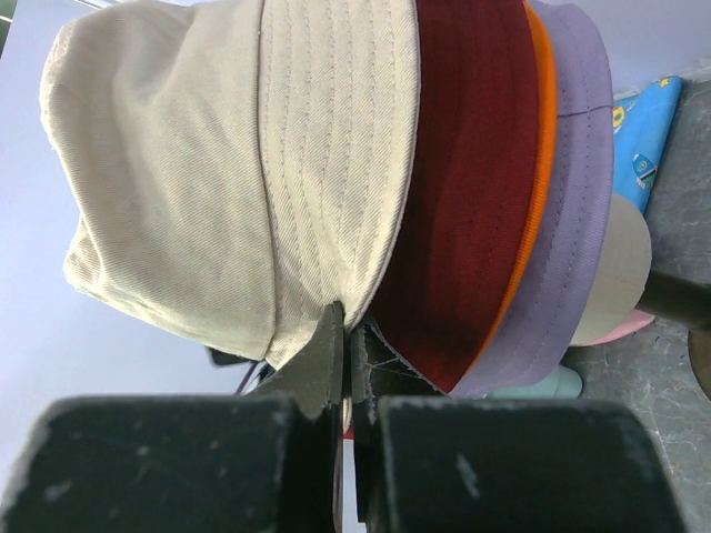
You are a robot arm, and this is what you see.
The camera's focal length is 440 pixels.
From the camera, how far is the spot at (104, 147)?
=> Close to 13.5 cm.
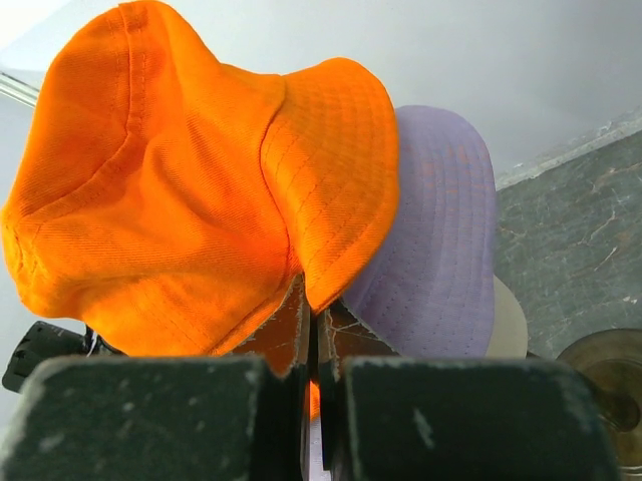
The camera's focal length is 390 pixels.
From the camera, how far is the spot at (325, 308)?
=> Close to 10.7 cm.
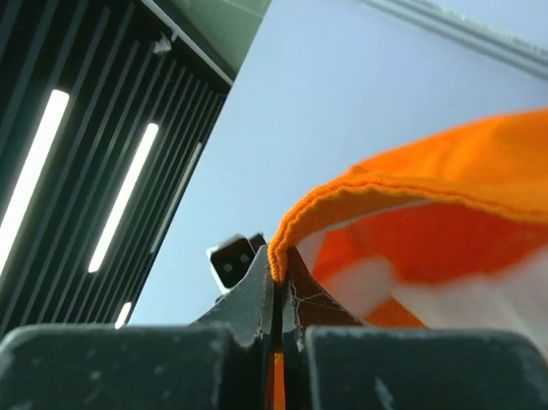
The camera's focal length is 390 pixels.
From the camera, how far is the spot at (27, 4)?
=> Close to 145.9 cm.
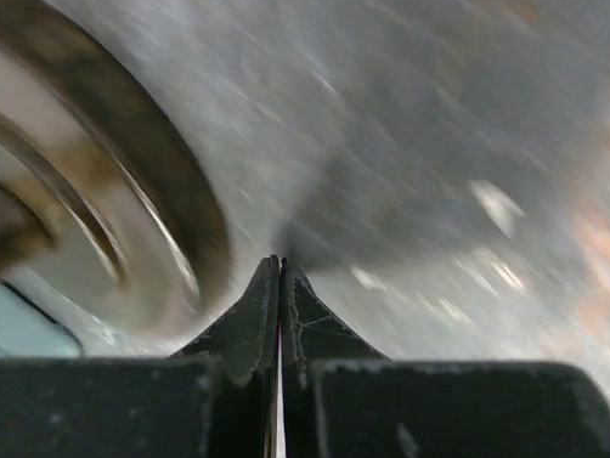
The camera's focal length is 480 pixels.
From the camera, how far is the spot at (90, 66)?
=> Close to 12.3 cm.
